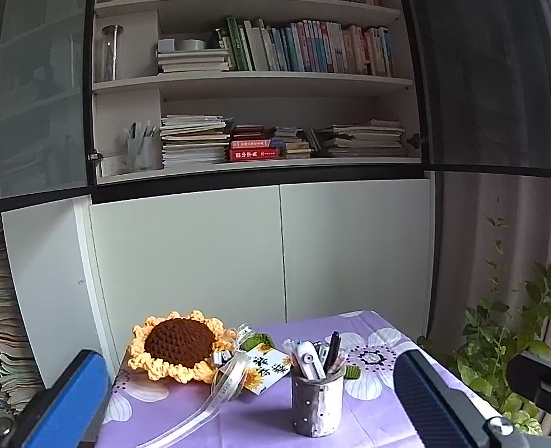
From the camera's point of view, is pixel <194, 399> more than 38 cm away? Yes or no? yes
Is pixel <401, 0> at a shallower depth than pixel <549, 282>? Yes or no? no
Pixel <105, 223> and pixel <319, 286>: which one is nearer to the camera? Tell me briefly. Of pixel <105, 223> and pixel <319, 286>, the lower depth value goes to pixel <105, 223>.
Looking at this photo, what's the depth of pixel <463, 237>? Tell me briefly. Seen from the camera, pixel <463, 237> lies at a depth of 100.8 cm.
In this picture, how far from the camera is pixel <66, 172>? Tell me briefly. Along the camera's viewing axis, pixel <66, 172> is 66.9 cm out.
